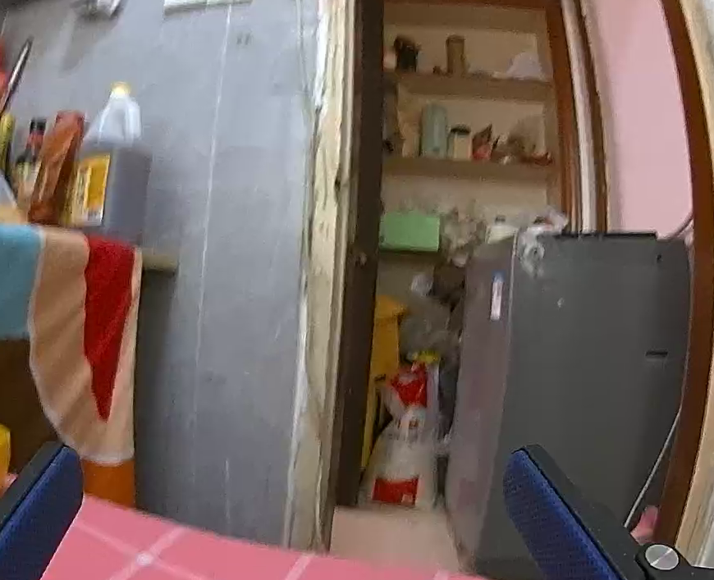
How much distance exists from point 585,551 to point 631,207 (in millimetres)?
1699

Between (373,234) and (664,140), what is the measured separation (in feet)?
3.15

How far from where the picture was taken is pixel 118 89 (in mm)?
645

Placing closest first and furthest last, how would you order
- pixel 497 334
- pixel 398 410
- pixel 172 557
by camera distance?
1. pixel 172 557
2. pixel 497 334
3. pixel 398 410

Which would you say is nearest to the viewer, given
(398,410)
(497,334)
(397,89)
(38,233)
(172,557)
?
(172,557)

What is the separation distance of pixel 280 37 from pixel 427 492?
1426 millimetres

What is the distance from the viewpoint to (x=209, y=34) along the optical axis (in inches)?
30.12

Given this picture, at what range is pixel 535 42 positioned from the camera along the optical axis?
2.05 meters

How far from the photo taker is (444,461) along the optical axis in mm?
1641

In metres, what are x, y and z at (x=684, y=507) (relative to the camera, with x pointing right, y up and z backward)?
(0.613, -0.383, -0.716)

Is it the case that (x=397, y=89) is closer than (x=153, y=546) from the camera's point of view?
No

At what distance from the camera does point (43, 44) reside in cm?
80.4

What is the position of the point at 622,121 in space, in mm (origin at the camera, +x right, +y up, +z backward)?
(942, 578, -1518)

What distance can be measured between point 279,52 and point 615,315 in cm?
89.8

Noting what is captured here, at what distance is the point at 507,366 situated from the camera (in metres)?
1.07

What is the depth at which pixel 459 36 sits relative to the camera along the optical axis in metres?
1.98

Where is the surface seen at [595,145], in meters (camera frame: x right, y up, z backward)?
(0.943, 0.555, -1.758)

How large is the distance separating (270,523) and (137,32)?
2.944ft

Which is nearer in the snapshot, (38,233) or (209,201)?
(38,233)

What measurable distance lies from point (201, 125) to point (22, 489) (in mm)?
775

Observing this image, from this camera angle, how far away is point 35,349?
45.7cm

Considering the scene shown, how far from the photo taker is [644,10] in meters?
1.19

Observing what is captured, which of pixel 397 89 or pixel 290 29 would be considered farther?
pixel 397 89
